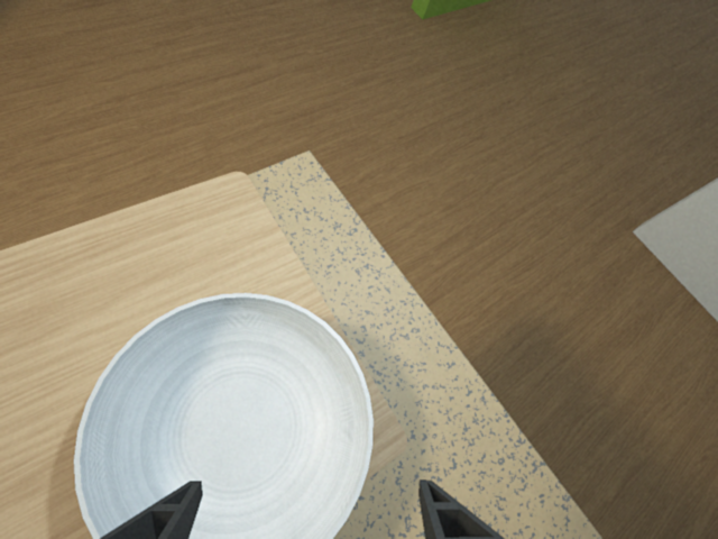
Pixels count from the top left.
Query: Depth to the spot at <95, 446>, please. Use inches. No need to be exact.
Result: The camera is 11 inches from the spot at <95, 446>.
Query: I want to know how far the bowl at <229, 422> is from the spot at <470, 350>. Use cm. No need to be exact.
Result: Roughly 112 centimetres in a straight line.
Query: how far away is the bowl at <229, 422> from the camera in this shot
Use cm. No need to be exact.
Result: 33 centimetres, roughly.
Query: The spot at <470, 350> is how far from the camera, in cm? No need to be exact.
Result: Roughly 132 centimetres.
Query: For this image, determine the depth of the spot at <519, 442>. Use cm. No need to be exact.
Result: Roughly 38 centimetres from the viewpoint.
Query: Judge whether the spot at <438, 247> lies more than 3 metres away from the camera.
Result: No.
